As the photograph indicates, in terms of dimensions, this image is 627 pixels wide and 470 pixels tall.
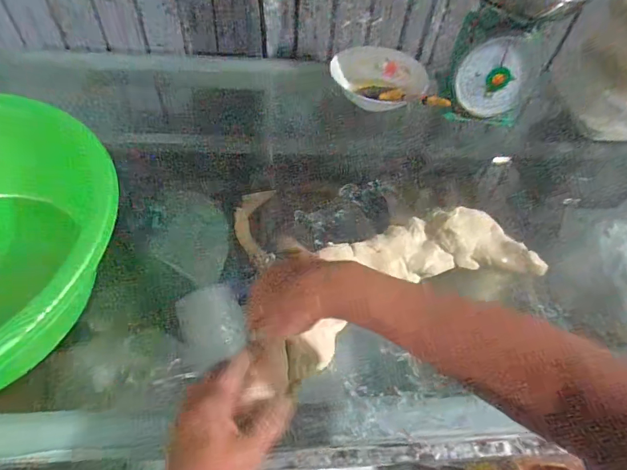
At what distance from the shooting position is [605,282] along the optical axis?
3.261 feet

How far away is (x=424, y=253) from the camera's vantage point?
488mm

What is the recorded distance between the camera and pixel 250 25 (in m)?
0.841

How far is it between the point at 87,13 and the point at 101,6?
0.121ft

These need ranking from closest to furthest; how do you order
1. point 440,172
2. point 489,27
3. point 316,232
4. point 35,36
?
1. point 316,232
2. point 489,27
3. point 440,172
4. point 35,36

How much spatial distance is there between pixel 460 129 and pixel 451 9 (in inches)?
15.57

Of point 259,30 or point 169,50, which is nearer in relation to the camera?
point 259,30

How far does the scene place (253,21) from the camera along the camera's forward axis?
2.716 ft

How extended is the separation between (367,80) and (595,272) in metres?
0.761

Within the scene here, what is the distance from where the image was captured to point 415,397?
42.5cm

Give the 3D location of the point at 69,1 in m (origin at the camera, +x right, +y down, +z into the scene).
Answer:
(-0.531, -0.508, 0.869)

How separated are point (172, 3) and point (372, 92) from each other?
540mm

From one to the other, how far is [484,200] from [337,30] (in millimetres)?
624

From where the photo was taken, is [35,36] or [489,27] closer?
[489,27]

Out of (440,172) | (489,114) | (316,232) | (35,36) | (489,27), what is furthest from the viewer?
(35,36)

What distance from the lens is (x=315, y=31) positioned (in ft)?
3.134

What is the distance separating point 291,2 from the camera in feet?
2.977

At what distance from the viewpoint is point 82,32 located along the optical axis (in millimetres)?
905

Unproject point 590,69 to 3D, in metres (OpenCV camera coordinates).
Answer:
(0.542, -0.324, 0.781)

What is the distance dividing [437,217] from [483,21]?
364 millimetres

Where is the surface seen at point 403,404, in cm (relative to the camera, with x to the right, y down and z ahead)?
(9.5, 17.9, 42.1)

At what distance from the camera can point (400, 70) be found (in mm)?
754

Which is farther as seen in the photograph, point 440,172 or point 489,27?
point 440,172
